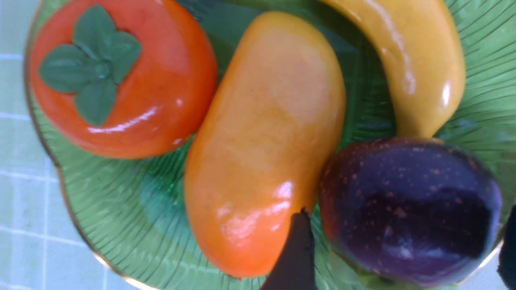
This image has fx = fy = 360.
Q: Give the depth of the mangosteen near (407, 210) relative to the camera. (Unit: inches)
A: 4.2 inches.
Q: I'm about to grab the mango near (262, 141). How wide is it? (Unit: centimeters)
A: 5.1 centimeters.
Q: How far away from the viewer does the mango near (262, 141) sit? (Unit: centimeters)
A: 13.9 centimeters.
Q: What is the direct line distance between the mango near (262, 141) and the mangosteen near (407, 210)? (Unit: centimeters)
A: 5.7 centimeters.
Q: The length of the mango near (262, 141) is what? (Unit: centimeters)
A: 10.4 centimeters.
